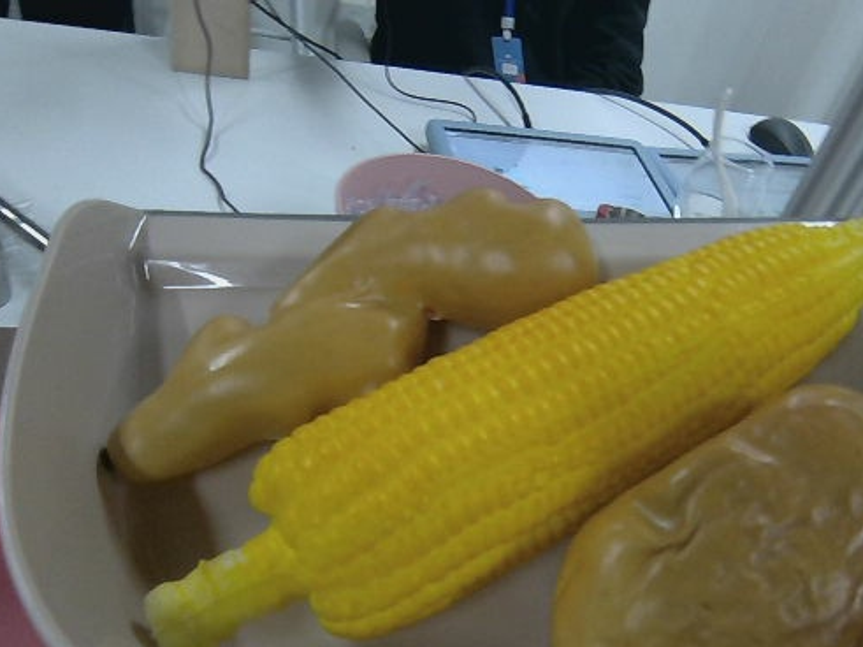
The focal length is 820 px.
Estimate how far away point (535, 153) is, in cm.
91.0
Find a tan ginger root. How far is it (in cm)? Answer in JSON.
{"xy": [352, 334], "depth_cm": 19.8}
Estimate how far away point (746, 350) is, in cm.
18.2
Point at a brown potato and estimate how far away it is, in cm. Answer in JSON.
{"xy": [754, 563], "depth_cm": 15.3}
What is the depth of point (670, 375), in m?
0.175
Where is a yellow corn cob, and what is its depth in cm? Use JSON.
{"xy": [561, 456], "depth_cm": 16.9}
